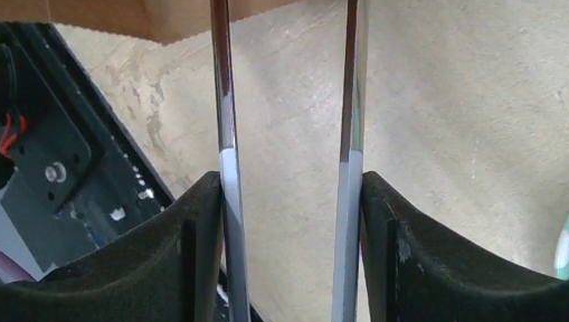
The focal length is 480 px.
16 cm: is the spot at (282, 73) farther than that from the camera?
(1) No
(2) Yes
2
Quick one: depth of the spot at (552, 30)?
(1) 32.7 cm
(2) 17.1 cm
2
Answer this for the image: the spot at (558, 122) closer to the camera than the spot at (215, 259)?
(1) No
(2) Yes
1
Please determine how far apart the spot at (510, 183) and the spot at (558, 122) are.
(1) 5.7 cm
(2) 3.0 cm
(3) 11.1 cm
2
Pick the farther one: the spot at (468, 117) or the spot at (399, 266).
(1) the spot at (468, 117)
(2) the spot at (399, 266)
1
Find the depth of the spot at (510, 183).
(1) 40.8 cm
(2) 18.9 cm
(3) 60.0 cm
(4) 27.8 cm
2
dist the spot at (282, 73) to the spot at (552, 30)?
(1) 7.1 cm
(2) 19.2 cm
(3) 11.7 cm
3
Work out how far the spot at (468, 117) is from the spot at (215, 259).
(1) 12.2 cm
(2) 25.6 cm
(3) 53.4 cm
(4) 5.9 cm
1
